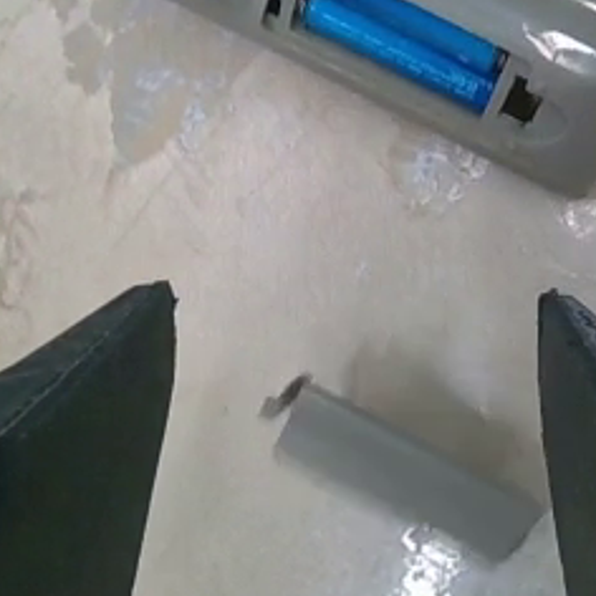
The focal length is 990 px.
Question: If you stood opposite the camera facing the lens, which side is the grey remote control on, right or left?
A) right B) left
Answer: B

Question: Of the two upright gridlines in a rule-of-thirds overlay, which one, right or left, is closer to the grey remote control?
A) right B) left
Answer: A

